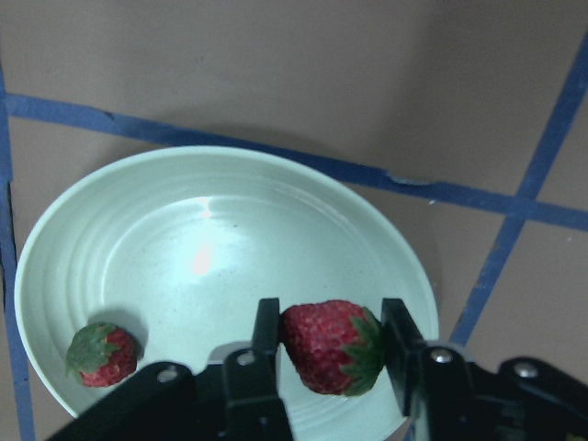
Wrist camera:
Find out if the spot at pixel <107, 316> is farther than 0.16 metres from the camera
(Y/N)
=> Y
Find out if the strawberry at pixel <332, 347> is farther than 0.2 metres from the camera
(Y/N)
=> N
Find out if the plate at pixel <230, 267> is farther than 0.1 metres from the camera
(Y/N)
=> Y
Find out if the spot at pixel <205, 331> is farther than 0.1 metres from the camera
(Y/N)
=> Y
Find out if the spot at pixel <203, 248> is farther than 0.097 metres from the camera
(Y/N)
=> Y
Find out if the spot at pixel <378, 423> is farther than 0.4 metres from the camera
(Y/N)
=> N
